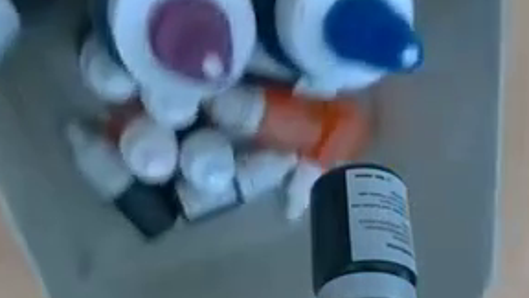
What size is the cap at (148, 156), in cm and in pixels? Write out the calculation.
Actual size ~ 2.2 cm
Endpoints: (148, 118), (148, 183)
Size in pixels = 183 - 118 = 65 px
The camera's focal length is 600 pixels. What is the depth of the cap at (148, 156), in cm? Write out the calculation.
Distance = focal length * actual size / size in pixels = 600 * 2.2 / 65 = 20.3 cm
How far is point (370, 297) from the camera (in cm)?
9.8
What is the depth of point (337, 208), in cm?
10.7
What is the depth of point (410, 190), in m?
0.27
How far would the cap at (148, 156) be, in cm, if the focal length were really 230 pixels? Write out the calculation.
Distance = focal length * actual size / size in pixels = 230 * 2.2 / 65 = 7.8 cm
